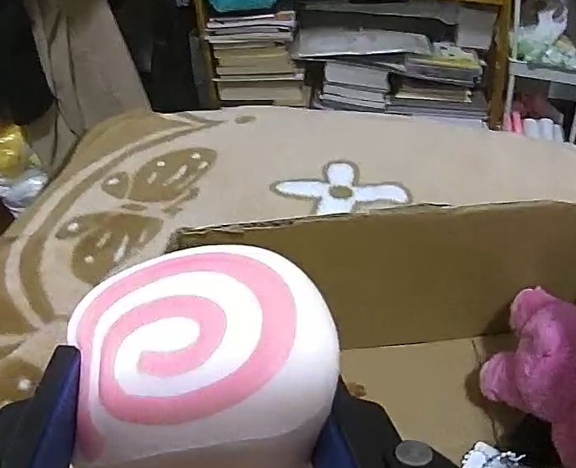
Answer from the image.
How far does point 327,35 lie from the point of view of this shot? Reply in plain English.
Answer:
In camera coordinates, point 327,35 has a depth of 42.8 inches.
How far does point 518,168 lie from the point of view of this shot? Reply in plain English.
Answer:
In camera coordinates, point 518,168 has a depth of 18.1 inches.
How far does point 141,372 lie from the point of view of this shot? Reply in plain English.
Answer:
In camera coordinates, point 141,372 has a depth of 3.9 inches.
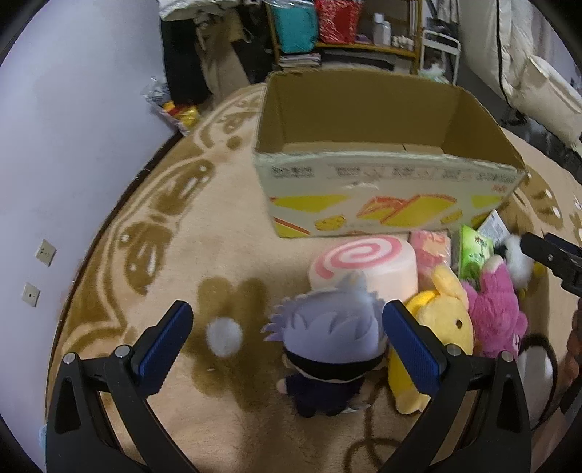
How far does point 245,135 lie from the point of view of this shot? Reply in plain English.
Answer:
In camera coordinates, point 245,135 has a depth of 12.7 inches.
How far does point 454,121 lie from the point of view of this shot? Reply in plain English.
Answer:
In camera coordinates, point 454,121 has a depth of 8.2 inches.
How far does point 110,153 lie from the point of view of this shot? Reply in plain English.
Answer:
In camera coordinates, point 110,153 has a depth of 29.8 inches.
